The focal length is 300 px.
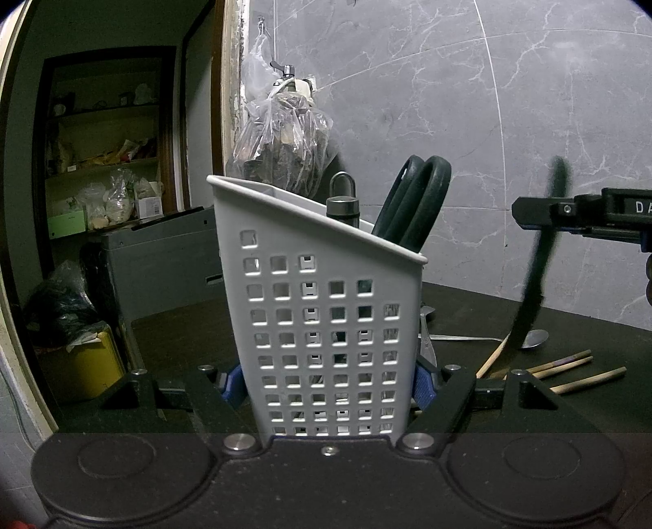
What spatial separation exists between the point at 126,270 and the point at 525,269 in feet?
3.692

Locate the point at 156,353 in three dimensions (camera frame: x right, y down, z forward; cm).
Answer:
(-21.3, 8.8, 32.3)

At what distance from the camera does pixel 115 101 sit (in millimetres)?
1316

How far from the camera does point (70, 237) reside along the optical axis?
1.279 metres

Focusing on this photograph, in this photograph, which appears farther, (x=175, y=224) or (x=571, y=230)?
(x=175, y=224)

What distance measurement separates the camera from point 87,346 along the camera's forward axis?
1.105 meters

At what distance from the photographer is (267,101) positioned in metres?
0.536

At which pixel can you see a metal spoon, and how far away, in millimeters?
(533, 338), 296 millimeters

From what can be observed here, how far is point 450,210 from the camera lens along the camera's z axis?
488 mm

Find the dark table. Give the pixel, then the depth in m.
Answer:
[570,321], 0.330 m

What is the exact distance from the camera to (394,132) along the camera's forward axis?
0.528 meters

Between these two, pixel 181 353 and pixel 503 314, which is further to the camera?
pixel 503 314

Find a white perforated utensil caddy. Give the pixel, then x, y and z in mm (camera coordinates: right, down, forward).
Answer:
(333,324), at (1, 14, 99)

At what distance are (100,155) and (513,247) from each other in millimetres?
2063

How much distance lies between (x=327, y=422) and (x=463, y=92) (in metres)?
0.522

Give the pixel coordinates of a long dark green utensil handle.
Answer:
(538, 261)

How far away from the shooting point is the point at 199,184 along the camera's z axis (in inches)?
57.79

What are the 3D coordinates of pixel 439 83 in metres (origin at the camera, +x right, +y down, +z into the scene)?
(0.191, -0.347, 0.426)

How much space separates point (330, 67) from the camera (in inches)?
23.44

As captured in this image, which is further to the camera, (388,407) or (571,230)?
(571,230)

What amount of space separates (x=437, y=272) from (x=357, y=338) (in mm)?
477
